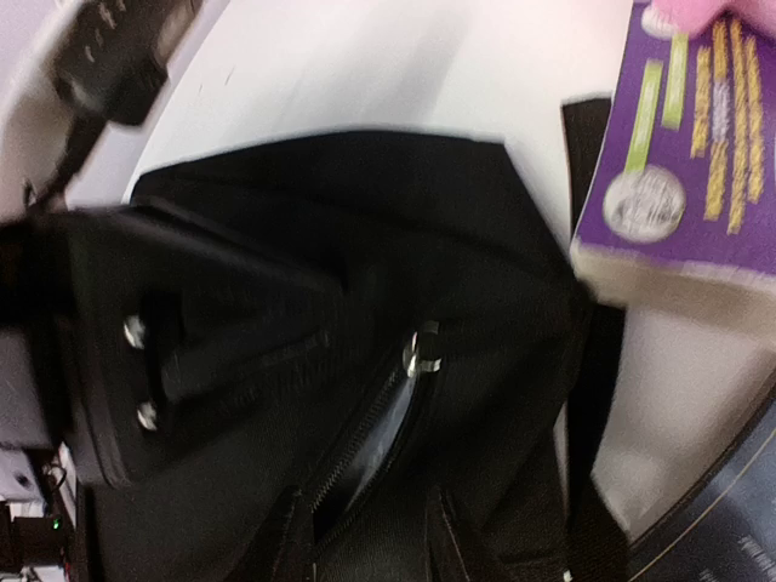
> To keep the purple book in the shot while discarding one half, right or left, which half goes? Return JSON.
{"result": "left"}
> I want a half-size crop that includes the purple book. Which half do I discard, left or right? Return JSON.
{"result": "left"}
